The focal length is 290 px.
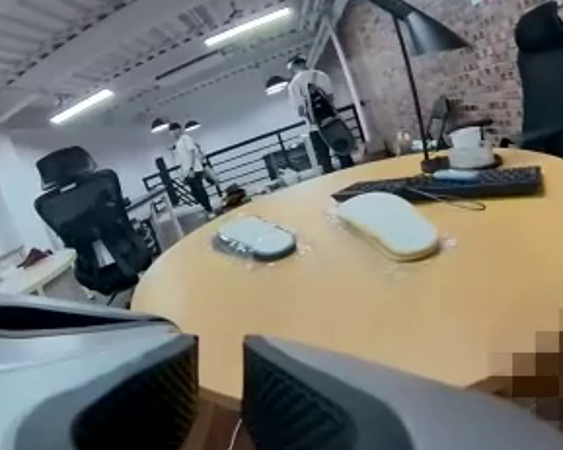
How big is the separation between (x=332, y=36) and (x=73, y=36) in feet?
13.135

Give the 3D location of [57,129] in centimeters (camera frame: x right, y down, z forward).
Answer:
(-415.3, -174.7, 428.9)

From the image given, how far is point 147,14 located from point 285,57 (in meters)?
2.617

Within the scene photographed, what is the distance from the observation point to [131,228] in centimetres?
162.1

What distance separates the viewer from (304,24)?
4417 mm

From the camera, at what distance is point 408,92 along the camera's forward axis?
10.255 ft

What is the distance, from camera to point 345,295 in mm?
388

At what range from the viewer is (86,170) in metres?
1.359

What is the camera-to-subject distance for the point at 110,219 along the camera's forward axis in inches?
59.75

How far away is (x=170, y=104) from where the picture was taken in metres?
4.655

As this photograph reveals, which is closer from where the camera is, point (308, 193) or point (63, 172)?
point (308, 193)

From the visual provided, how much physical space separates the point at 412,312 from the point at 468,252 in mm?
138

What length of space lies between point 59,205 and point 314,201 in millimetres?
1396

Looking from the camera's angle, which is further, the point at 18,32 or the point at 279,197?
the point at 18,32

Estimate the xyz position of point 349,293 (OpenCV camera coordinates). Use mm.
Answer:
(90, 89, 388)

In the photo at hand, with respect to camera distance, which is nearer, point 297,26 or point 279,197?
point 279,197

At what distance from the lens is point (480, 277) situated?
32.7 cm

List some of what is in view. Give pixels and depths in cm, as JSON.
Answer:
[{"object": "slippers", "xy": [390, 225], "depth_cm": 47.6}]
